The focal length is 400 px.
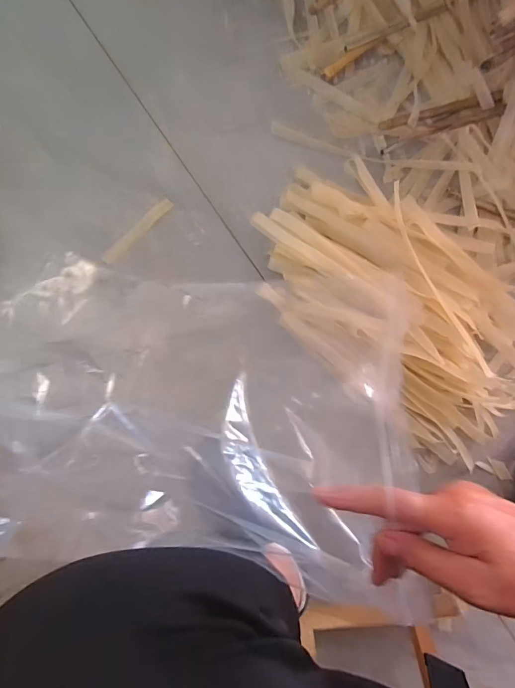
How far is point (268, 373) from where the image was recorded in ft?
1.848

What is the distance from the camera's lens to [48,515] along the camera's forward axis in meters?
0.380

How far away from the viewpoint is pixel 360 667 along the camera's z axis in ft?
1.743

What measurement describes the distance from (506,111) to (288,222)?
37.2 centimetres

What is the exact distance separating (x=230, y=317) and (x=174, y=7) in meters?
0.531

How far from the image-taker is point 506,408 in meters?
0.590

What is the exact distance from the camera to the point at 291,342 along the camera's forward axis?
563mm

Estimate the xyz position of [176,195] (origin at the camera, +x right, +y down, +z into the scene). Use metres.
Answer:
(-0.124, -0.227, 0.608)

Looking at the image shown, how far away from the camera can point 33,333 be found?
1.615 ft

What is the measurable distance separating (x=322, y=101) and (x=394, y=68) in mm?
139

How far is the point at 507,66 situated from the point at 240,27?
43.7cm

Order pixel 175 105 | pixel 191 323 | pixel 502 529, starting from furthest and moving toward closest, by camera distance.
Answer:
pixel 175 105, pixel 191 323, pixel 502 529

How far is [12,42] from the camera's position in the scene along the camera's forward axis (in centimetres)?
61.4

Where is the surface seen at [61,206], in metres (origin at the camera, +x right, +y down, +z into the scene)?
(-0.273, -0.190, 0.552)

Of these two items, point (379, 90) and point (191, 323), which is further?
point (379, 90)

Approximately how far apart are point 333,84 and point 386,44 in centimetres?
11.0

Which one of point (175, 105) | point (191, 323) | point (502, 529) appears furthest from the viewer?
point (175, 105)

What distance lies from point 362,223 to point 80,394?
0.440m

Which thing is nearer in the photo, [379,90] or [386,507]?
[386,507]

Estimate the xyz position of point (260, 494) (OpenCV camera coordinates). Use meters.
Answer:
(0.003, 0.150, 0.396)

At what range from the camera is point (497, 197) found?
62.5 centimetres

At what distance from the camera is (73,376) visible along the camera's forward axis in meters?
0.486

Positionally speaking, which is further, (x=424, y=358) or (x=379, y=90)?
(x=379, y=90)
